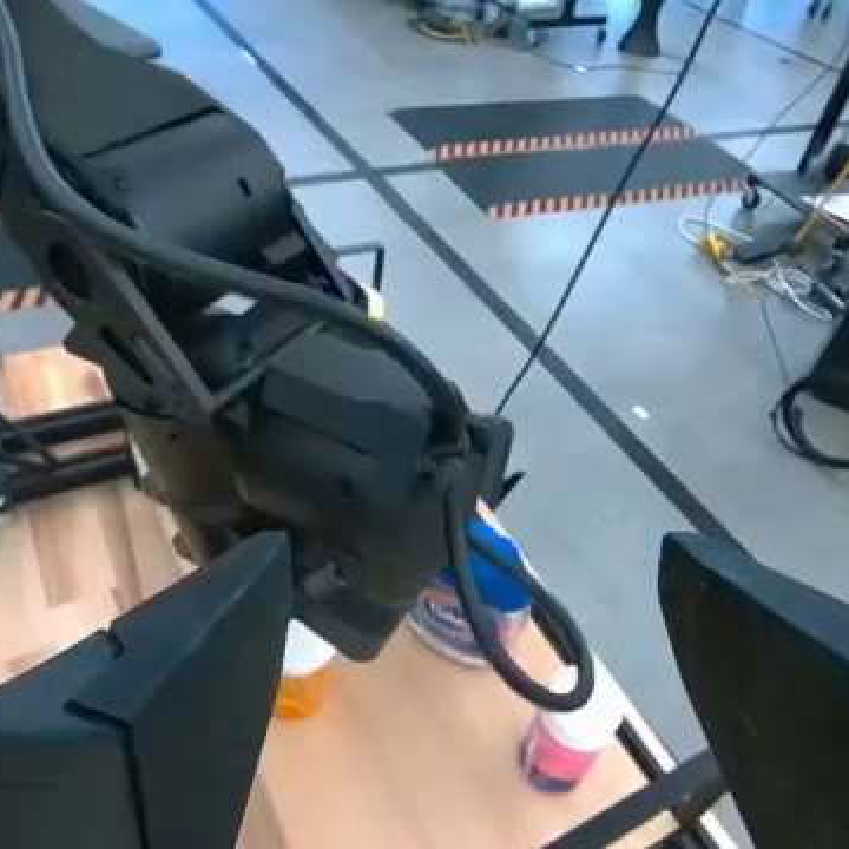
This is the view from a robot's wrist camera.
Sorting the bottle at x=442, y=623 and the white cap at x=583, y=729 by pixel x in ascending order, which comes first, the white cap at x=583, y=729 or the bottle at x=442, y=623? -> the bottle
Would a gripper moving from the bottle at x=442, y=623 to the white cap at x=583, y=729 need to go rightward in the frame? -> yes
